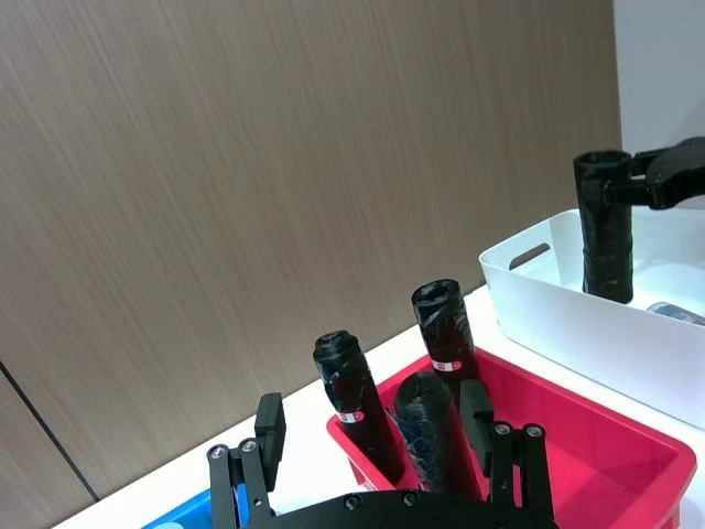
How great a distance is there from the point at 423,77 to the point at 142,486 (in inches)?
25.16

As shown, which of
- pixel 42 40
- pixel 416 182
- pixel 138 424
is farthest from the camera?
pixel 416 182

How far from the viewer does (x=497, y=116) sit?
673 mm

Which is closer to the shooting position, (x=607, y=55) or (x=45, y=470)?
(x=45, y=470)

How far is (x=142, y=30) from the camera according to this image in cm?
44.9

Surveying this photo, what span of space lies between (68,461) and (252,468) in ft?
1.57

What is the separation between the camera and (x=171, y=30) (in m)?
0.46

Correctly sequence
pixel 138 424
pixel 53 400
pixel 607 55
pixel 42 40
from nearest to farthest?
1. pixel 42 40
2. pixel 53 400
3. pixel 138 424
4. pixel 607 55

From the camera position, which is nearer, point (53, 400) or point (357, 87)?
point (53, 400)

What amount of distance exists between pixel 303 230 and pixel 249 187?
0.09 meters

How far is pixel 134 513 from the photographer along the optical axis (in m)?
0.48

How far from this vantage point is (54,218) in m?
0.44

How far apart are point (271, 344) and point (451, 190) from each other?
13.69 inches

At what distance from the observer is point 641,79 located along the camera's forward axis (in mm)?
737

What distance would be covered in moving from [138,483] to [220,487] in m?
0.48

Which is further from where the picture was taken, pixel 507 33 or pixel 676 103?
pixel 676 103

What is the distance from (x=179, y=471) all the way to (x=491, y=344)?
42.5 cm

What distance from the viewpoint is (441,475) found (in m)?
0.28

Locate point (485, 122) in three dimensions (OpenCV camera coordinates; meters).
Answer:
(0.201, -0.211, 0.665)

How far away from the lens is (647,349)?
382 mm

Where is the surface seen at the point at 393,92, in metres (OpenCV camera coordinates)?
(0.053, -0.228, 0.588)

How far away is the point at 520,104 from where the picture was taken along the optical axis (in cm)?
68.8

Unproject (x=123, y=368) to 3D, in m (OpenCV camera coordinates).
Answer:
(-0.268, 0.126, 0.500)
